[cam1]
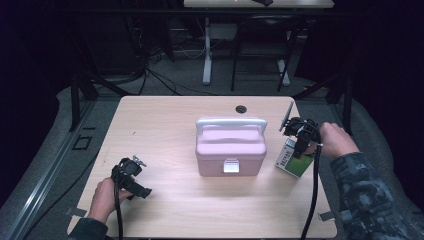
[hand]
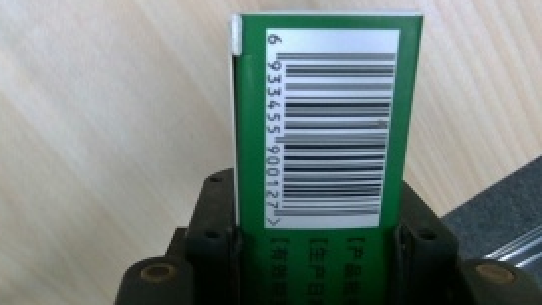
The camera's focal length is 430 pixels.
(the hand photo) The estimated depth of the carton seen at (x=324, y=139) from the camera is 0.076 meters.
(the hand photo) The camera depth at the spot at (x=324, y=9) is 0.214 meters.
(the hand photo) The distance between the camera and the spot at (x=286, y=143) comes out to 0.076 meters.
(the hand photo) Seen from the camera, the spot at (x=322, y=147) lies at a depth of 0.076 meters.
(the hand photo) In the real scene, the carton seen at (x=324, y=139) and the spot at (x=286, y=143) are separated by 0.007 meters, point to point.
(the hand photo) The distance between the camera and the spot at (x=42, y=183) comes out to 0.227 meters.
